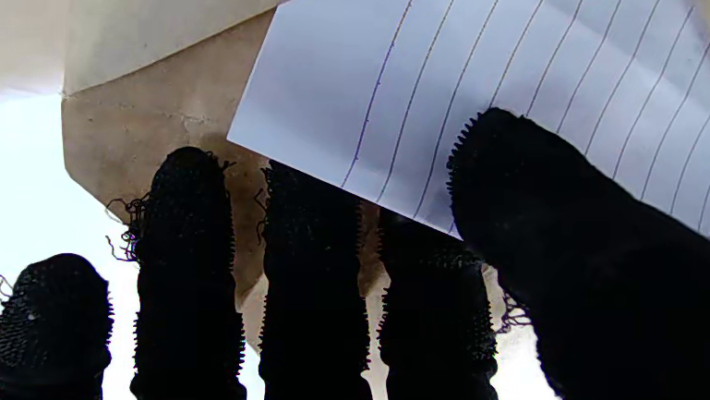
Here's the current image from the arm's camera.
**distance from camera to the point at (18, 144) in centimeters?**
38.4 centimeters

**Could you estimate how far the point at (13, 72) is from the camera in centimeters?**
36.8 centimeters

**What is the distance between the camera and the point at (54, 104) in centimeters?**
38.5 centimeters

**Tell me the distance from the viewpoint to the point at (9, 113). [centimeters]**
37.4 centimeters

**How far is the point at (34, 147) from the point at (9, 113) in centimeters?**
3.2 centimeters

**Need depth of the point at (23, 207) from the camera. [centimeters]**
39.8 centimeters

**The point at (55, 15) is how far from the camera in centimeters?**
37.4 centimeters

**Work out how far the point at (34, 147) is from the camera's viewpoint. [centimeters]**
38.9 centimeters

